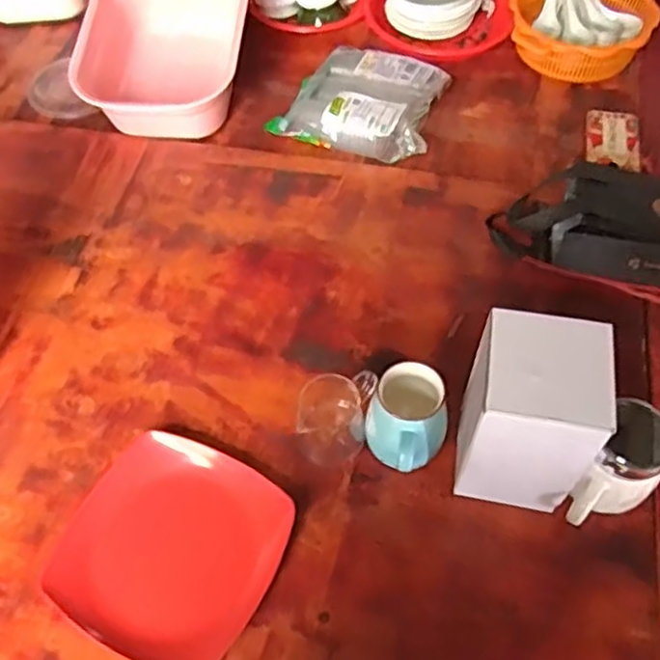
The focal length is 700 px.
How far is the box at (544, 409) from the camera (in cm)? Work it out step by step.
Endpoints: (536, 312), (537, 511)
Actual size: about 18.9 cm
Apparent size = sqrt((537 - 536)^2 + (511 - 312)^2) = 199 px
Distance from the camera = focal length * actual size / apparent size = 700 * 18.9 / 199 = 66.5 cm
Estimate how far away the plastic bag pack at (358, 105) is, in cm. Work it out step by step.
Endpoints: (278, 117), (422, 153)
Actual size: about 22.3 cm
Apparent size = sqrt((422 - 278)^2 + (153 - 117)^2) = 148 px
Distance from the camera = focal length * actual size / apparent size = 700 * 22.3 / 148 = 105.5 cm
